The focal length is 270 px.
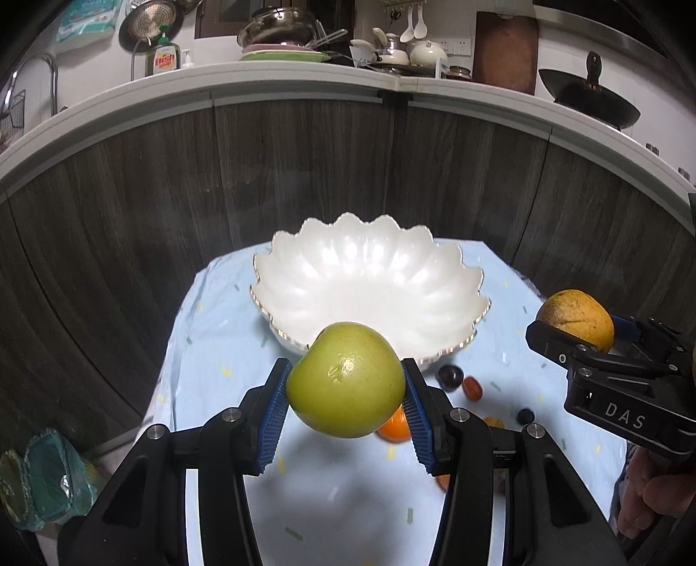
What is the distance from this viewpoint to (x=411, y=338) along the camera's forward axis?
11.86 inches

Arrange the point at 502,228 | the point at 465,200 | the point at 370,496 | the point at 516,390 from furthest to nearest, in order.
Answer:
the point at 465,200, the point at 502,228, the point at 516,390, the point at 370,496

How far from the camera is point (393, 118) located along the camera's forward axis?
0.553m

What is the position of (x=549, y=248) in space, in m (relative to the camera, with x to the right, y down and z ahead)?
(0.401, -0.092, 0.408)

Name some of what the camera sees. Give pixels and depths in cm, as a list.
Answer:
- bowl [370, 279]: 38.8 cm

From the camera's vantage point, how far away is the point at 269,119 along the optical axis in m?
0.383

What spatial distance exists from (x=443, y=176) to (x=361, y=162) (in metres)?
0.195

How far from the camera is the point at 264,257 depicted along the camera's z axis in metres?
0.314

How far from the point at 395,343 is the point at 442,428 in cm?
23.0

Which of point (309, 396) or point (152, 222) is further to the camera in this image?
point (152, 222)

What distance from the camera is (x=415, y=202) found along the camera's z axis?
63.0cm

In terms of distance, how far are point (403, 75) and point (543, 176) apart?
0.820 m

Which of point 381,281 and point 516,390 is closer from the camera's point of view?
point 516,390

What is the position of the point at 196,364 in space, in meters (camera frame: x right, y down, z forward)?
(-0.164, 0.076, 0.255)

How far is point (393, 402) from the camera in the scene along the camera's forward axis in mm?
91

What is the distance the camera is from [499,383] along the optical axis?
256 millimetres

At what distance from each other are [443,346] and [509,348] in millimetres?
112

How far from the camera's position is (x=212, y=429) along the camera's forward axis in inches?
2.48
